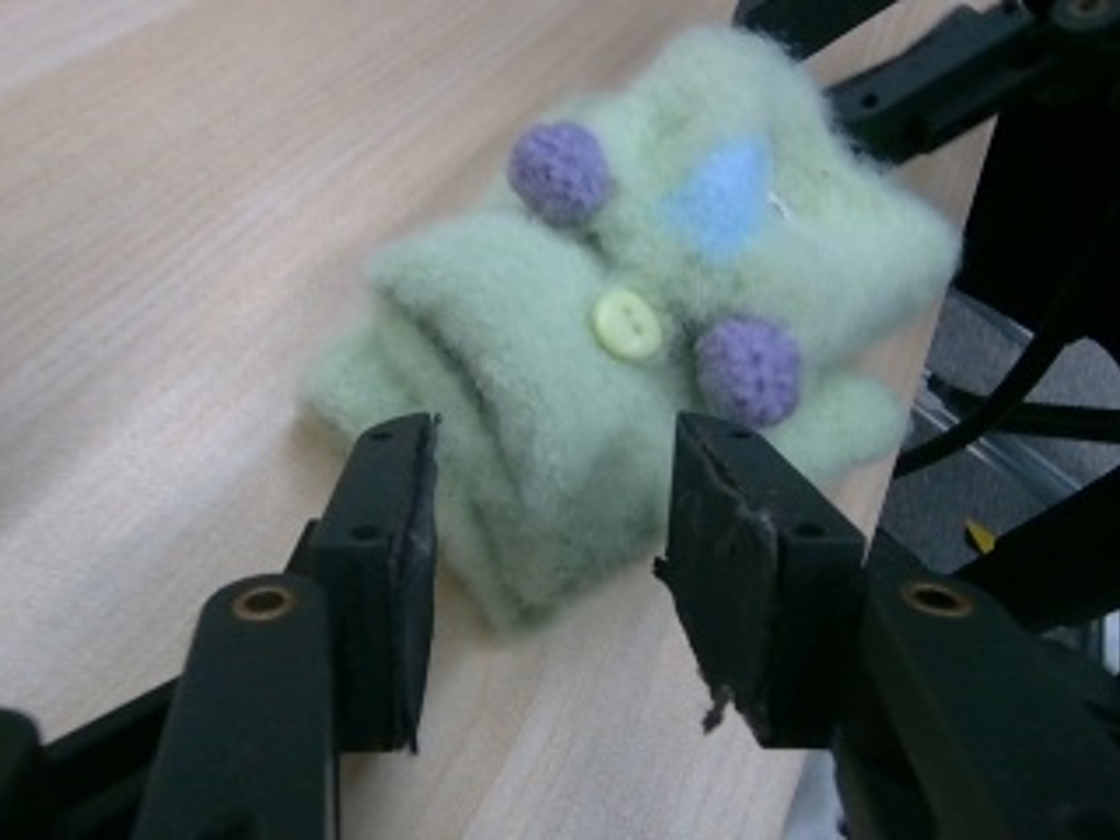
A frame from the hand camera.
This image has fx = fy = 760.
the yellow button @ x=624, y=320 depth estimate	11.9 centimeters.
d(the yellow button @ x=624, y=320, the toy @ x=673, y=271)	1.1 centimeters.
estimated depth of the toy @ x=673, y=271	12.0 centimeters.
